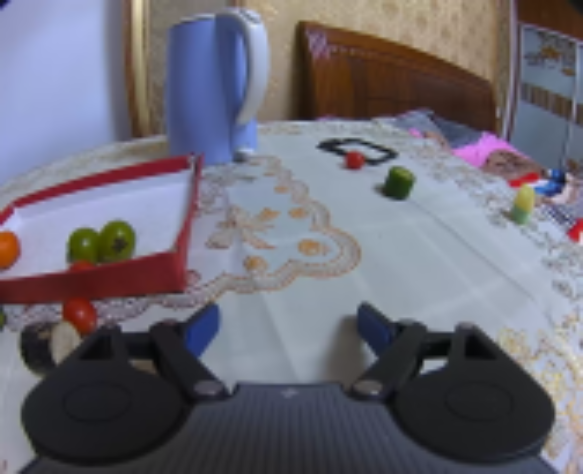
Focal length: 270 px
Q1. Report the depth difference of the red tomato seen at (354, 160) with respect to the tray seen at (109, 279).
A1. Around 0.202 metres deeper.

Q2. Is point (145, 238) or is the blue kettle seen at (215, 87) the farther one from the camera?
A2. It's the blue kettle seen at (215, 87).

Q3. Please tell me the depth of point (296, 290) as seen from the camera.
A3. Point (296, 290) sits about 0.182 metres away.

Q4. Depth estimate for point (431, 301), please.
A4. Close to 0.169 metres.

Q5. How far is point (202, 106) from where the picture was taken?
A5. 0.327 metres.

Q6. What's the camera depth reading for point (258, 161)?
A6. Approximately 0.384 metres.

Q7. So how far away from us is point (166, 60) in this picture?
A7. That's 0.309 metres.

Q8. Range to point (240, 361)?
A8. It's roughly 0.136 metres from the lens.

